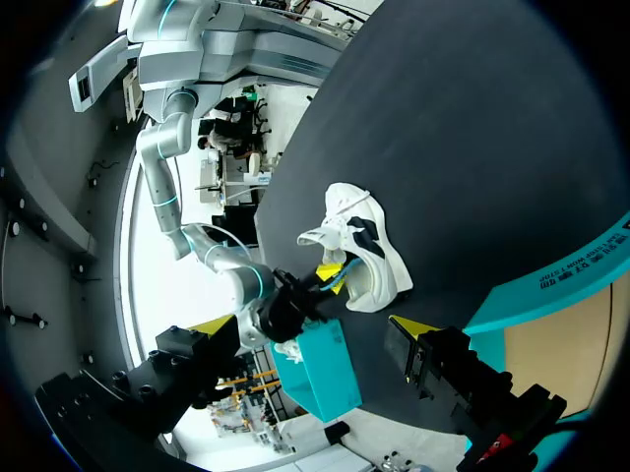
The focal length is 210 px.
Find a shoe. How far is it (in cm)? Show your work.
Position in the image: (352, 225)
Opposite edges: (326, 207), (395, 297)
Apparent size = √((395 - 326)² + (297 - 207)²) = 113 px
Physical size ≈ 21.8 cm
Depth = focal length × physical size / apparent size = 210 × 21.8 / 113 = 40.5 cm
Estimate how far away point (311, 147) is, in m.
0.604
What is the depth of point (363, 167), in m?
0.427
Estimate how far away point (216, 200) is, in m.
3.388
